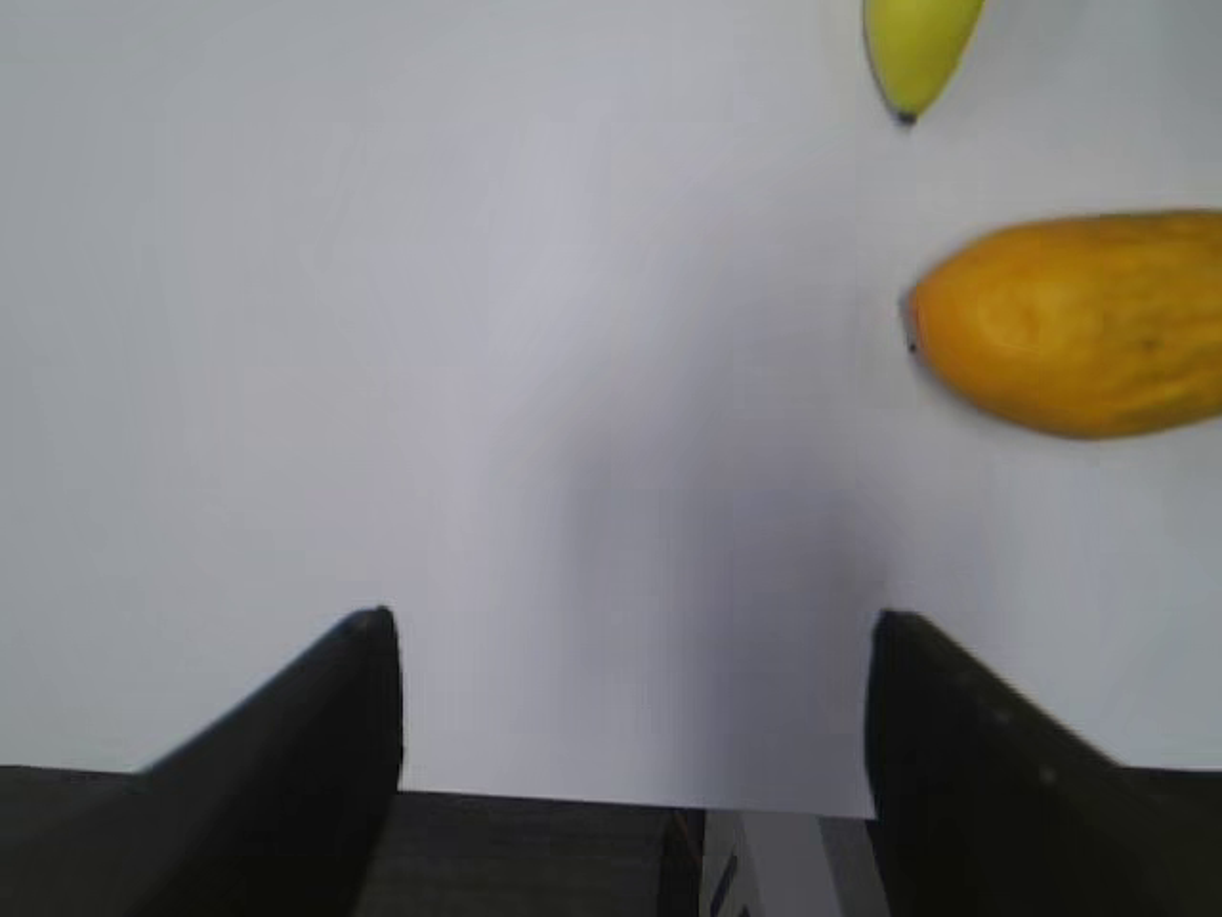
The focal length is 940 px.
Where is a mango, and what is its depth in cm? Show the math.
Pixel: (1079, 321)
Opposite edges: (1059, 218), (1072, 437)
Size in pixels = √((1072 − 1059)² + (437 − 218)²) = 219 px
True size ≈ 5.6 cm
Distance from the camera = focal length × true size ÷ size in pixels = 940 × 5.6 ÷ 219 = 24.0 cm
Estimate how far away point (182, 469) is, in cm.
28.1
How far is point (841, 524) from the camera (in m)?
0.29
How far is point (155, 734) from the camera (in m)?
0.29
